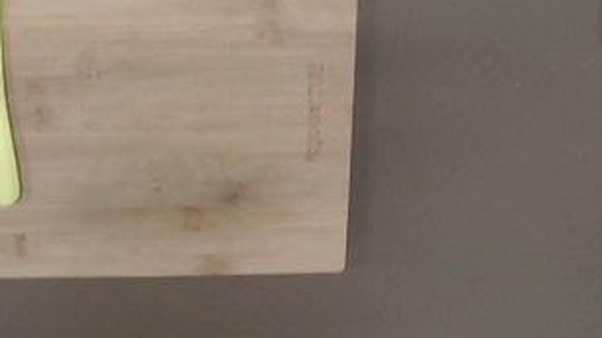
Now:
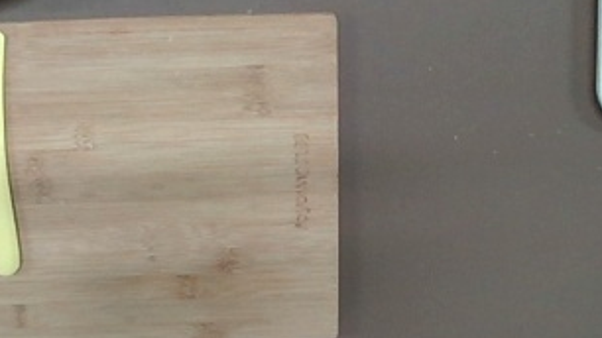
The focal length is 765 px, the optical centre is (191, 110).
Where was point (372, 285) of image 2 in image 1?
[382, 219]
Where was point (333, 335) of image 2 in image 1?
[340, 267]
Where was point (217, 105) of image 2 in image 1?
[228, 32]
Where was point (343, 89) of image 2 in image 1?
[362, 17]
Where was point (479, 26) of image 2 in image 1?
out of view
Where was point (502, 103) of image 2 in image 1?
[528, 34]
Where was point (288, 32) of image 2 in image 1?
out of view
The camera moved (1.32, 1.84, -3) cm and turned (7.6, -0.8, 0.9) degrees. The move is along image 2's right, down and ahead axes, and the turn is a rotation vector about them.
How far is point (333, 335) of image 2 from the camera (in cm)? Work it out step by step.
In image 1: (340, 267)
Lens distortion: small
With the camera's turn undone = (340, 267) rotated by (-7.6, 0.8, -0.9) degrees = (360, 374)
Shift in y = 374 − 335 = 39 px
Pixels from centre = 374 − 110 = 264 px
Depth = (focal length × move down − pixels from centre × move ahead) ÷ shift = (765 × 1.84 − 264 × (-3)) ÷ 39 = (1407.6 − (-792)) ÷ 39 = 2199.6 ÷ 39 = 56.4 cm
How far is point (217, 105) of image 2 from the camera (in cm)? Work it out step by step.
In image 1: (228, 32)
Lens distortion: small
With the camera's turn undone = (228, 32) rotated by (-7.6, 0.8, -0.9) degrees = (238, 133)
Shift in y = 133 − 105 = 28 px
Pixels from centre = 133 − 110 = 23 px
Depth = (focal length × move down − pixels from centre × move ahead) ÷ shift = (765 × 1.84 − 23 × (-3)) ÷ 28 = (1407.6 − (-69)) ÷ 28 = 1476.6 ÷ 28 = 52.7 cm
